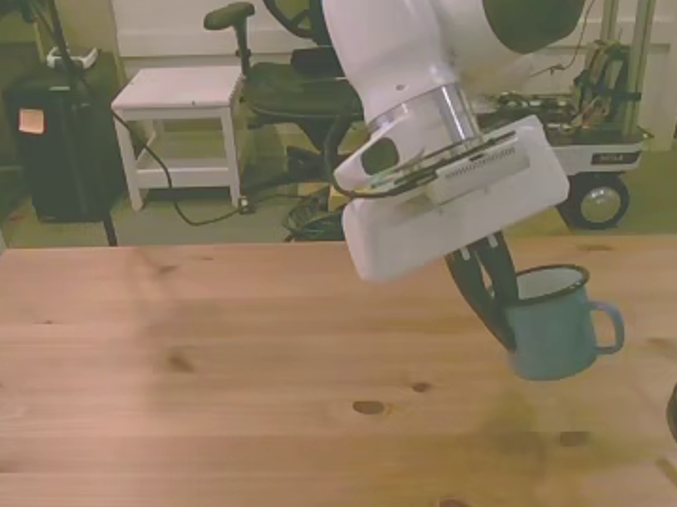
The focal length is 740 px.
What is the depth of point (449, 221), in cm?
61.9
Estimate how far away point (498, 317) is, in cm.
63.6
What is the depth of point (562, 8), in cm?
58.3
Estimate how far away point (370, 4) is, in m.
0.582
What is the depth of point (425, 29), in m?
0.590
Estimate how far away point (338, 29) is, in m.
0.604
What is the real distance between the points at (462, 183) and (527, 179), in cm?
5.8
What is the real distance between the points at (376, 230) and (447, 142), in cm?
9.1
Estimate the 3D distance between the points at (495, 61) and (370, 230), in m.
0.187
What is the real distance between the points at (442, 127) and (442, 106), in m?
0.016
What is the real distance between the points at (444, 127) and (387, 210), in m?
0.080
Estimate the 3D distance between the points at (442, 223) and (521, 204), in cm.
7.4
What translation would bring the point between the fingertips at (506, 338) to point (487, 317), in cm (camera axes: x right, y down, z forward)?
-1.9, -1.8, -1.0
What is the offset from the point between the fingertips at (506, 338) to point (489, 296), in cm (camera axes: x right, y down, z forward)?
-1.8, -3.6, -1.5
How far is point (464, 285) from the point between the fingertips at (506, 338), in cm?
6.0
